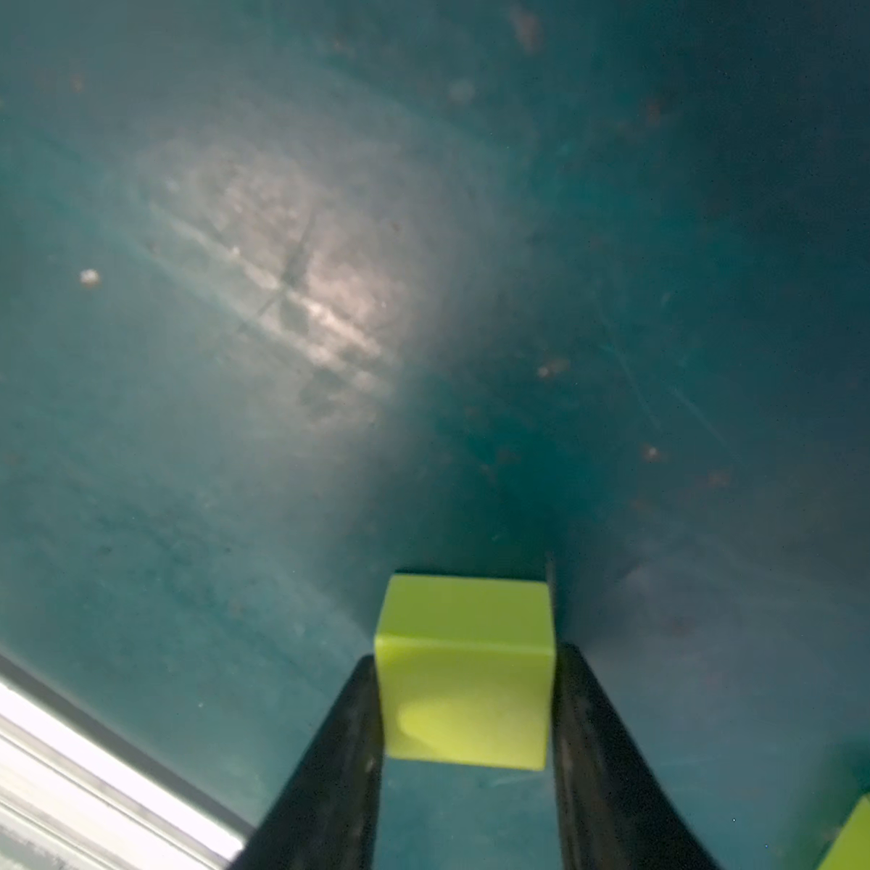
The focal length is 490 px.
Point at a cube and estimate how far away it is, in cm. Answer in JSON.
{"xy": [463, 636], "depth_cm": 8.2}
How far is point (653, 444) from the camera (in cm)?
7.9
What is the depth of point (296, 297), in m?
0.074
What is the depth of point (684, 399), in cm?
7.5
